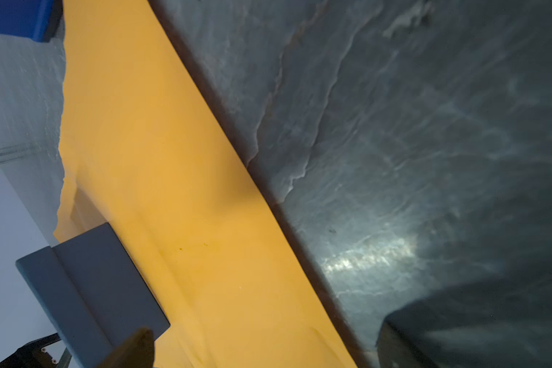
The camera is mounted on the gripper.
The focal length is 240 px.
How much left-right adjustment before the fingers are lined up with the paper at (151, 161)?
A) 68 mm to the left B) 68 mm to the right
A) 68 mm to the left
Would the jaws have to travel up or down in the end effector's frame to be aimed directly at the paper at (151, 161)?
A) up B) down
A) up
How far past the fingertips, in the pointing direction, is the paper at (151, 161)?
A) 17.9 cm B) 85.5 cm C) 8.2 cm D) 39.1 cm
C) 8.2 cm
